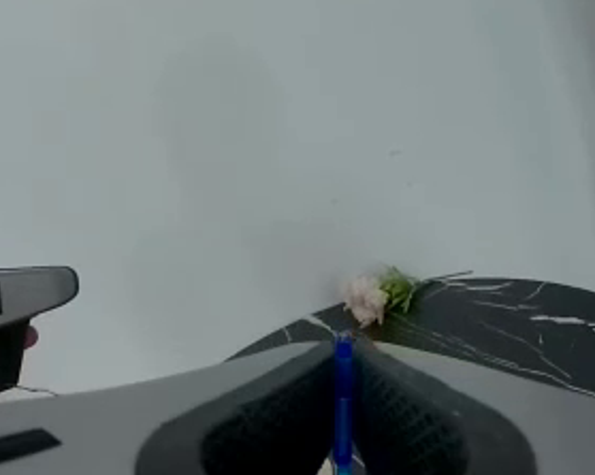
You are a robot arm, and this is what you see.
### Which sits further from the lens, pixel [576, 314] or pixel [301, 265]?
Pixel [301, 265].

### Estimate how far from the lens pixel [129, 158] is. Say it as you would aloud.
Six hundred ninety-two millimetres.

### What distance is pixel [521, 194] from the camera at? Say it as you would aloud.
Seven hundred two millimetres.

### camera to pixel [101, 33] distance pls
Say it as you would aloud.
Six hundred twenty-four millimetres.

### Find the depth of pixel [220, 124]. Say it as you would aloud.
Six hundred seventy-four millimetres.

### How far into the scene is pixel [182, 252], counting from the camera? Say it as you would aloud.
Seven hundred forty millimetres.

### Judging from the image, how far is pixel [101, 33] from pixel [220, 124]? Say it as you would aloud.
Three hundred eighty-seven millimetres.

